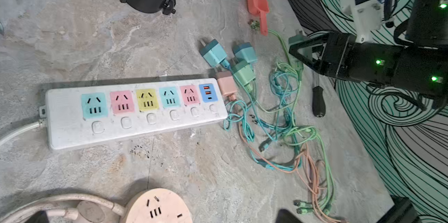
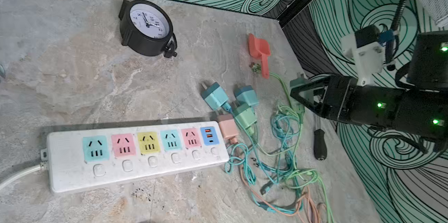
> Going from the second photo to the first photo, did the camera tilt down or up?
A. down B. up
A
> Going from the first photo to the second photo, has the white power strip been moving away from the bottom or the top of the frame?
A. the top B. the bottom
A
